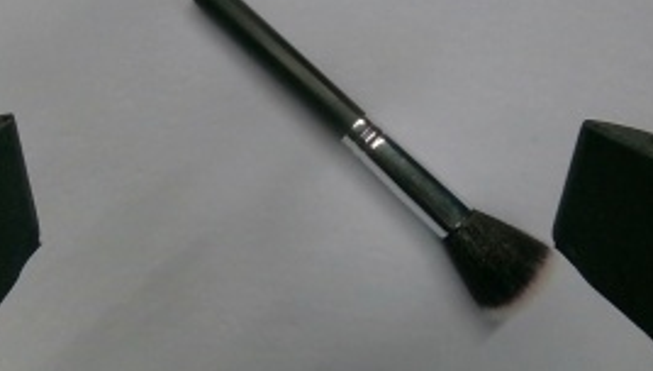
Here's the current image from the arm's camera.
Estimate depth: pixel x=352, y=318. Use centimetres.
17.2
does the camera sit more than 30 centimetres from pixel x=32, y=123
no
Estimate the real-world distance between the brush seen at x=371, y=142 and pixel x=176, y=264. Use centimetres.
7.5
Would you say the brush seen at x=371, y=142 sits under 27 centimetres away from the camera?
yes
Depth estimate for pixel x=617, y=313, please. Use centimetres.
18.5
Not the pixel distance, the real one: how far is pixel x=32, y=123 from pixel x=459, y=320 (centimetres)?
15.5
Give me the range from the camera to pixel x=459, y=320. Use centimetres.
17.7
what is distance of pixel x=176, y=264 to the camera
Use centimetres.
16.7
